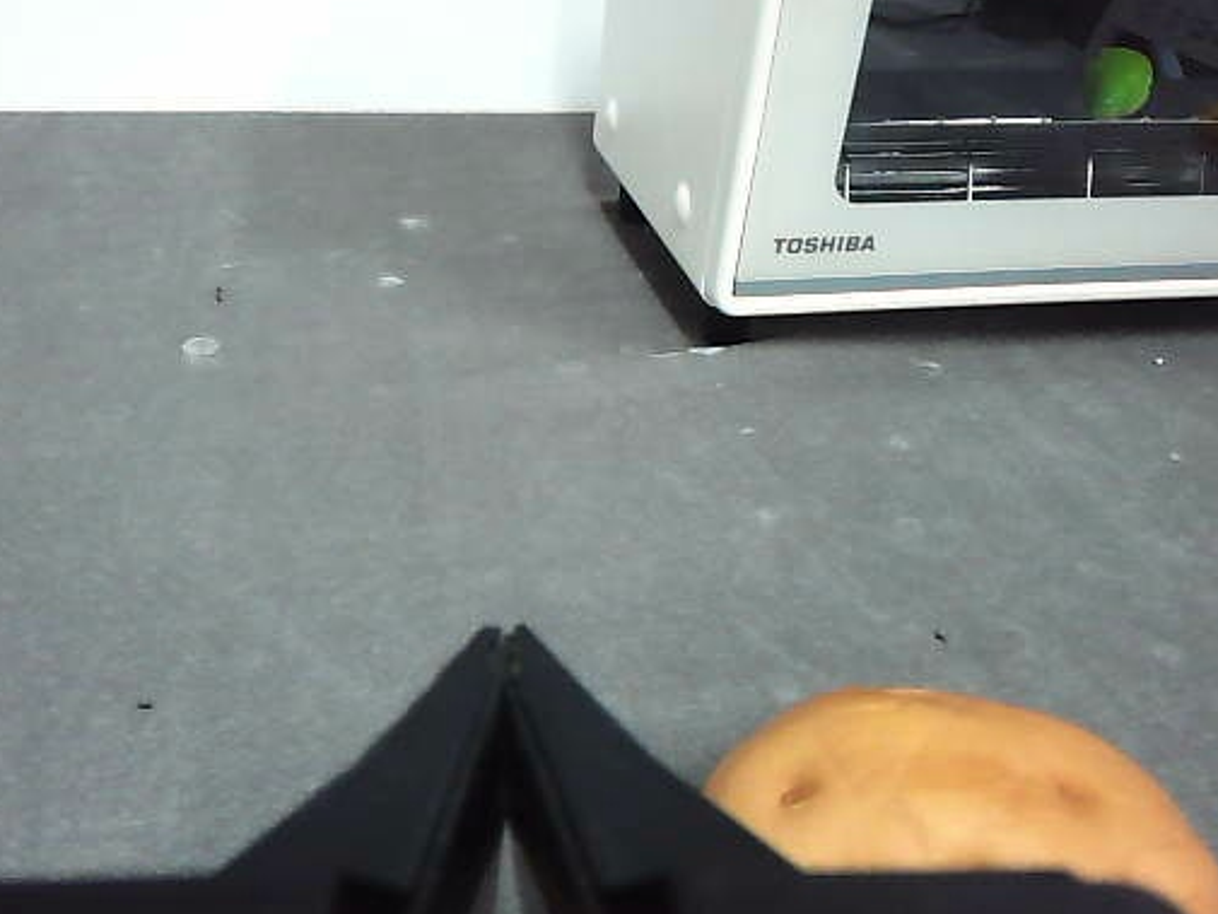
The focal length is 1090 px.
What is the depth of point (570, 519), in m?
0.346
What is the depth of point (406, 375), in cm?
42.0
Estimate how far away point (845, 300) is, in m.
0.428
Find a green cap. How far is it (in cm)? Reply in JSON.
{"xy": [1120, 83], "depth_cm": 40.0}
